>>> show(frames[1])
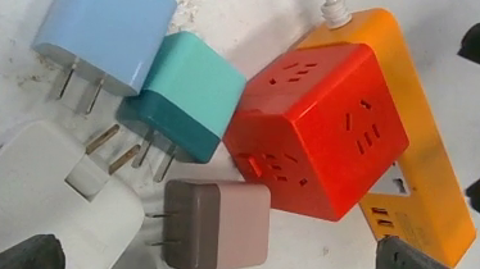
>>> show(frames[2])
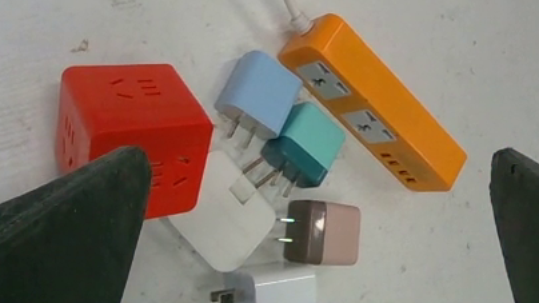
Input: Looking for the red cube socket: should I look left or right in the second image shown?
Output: Left.
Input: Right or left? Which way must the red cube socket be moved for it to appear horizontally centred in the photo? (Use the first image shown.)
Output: Left.
